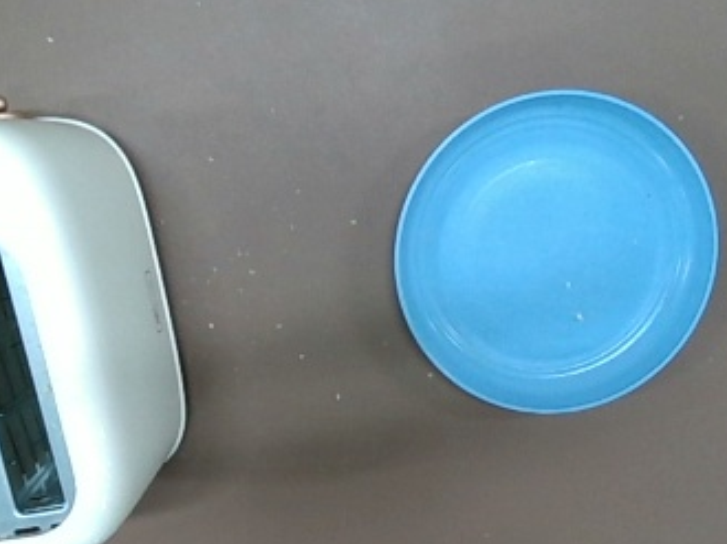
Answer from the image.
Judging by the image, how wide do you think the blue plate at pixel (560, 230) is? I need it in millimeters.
198 mm
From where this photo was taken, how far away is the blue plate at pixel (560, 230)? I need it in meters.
0.538 m
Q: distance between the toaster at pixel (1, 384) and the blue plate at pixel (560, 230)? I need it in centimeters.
34.1 cm
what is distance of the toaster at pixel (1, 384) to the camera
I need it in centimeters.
42.9 cm
